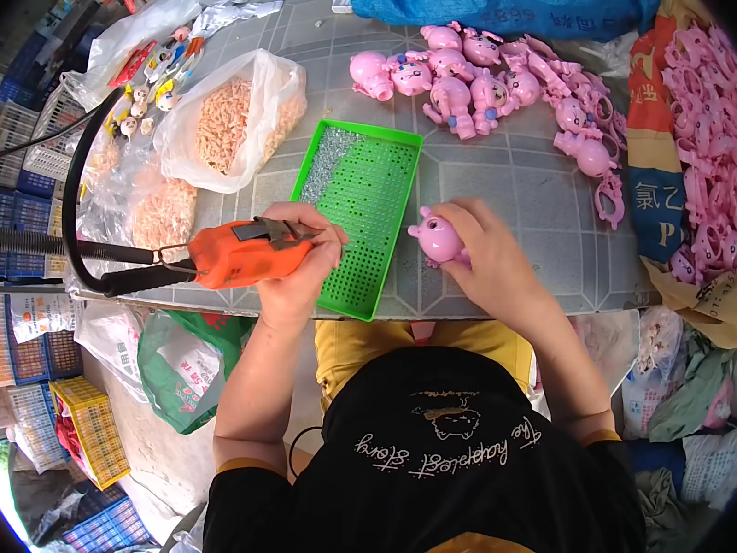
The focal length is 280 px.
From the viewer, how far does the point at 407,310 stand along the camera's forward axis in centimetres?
35.9

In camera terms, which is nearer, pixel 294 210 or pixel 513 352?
pixel 294 210

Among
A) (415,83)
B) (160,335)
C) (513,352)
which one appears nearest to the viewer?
(415,83)

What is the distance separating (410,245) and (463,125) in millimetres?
183

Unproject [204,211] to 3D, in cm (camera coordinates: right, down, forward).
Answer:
(-27.5, -10.9, 40.9)

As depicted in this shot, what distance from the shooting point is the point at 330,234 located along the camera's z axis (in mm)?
235

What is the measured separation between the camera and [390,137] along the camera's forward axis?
359mm

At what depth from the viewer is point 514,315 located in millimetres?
237

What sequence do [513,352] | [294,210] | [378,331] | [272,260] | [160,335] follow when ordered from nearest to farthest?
[272,260], [294,210], [513,352], [378,331], [160,335]

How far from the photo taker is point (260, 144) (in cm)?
33.9

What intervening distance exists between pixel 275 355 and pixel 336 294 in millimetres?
124

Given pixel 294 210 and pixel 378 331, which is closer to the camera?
pixel 294 210

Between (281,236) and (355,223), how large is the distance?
0.205 metres

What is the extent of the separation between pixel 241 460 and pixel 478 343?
0.419 m

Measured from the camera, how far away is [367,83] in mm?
339

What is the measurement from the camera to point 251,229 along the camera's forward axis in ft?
0.481

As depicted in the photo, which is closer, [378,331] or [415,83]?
[415,83]

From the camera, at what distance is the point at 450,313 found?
351mm

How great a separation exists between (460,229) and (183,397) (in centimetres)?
82.9

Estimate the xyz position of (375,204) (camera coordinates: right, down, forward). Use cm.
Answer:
(0.9, -9.3, 35.8)

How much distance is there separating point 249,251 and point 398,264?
24.2cm

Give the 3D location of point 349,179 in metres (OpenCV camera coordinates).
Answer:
(-0.025, -0.131, 0.364)

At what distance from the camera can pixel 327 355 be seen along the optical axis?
50.9cm
